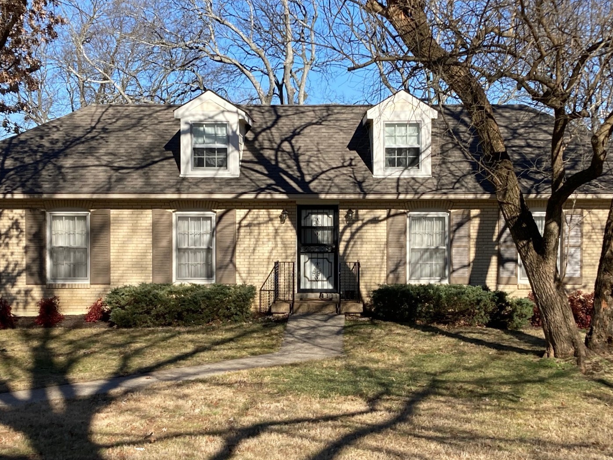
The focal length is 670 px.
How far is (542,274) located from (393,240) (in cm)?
610

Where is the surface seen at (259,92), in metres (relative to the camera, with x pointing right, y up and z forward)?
(-2.20, 6.45, 32.06)

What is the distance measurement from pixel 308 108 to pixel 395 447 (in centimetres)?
1469

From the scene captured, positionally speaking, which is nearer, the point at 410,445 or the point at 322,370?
the point at 410,445

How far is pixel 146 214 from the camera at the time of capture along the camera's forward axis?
16.8m

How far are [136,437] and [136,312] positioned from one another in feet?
26.7

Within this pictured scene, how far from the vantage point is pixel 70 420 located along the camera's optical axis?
778cm

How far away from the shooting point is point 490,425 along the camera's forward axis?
755 cm

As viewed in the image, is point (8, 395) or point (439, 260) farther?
point (439, 260)

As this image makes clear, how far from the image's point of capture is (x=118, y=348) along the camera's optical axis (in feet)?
41.3

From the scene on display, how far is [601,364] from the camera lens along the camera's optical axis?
34.3ft

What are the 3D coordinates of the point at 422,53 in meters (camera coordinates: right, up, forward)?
(1.67, 2.53, 9.73)

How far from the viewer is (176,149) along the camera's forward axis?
18002mm

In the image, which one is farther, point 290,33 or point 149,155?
point 290,33

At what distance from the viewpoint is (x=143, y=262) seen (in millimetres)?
16714

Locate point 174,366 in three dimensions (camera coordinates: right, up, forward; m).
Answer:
(-2.15, -2.23, 10.90)

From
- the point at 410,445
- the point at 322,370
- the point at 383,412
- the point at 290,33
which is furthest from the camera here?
the point at 290,33

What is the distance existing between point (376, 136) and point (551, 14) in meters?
8.45

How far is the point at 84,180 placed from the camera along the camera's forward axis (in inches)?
661

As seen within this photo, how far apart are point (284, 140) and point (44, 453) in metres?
13.1

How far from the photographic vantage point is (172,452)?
6.59 meters

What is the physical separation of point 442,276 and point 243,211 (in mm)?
5230

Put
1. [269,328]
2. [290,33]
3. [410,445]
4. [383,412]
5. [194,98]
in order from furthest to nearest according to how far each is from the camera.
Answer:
[290,33]
[194,98]
[269,328]
[383,412]
[410,445]
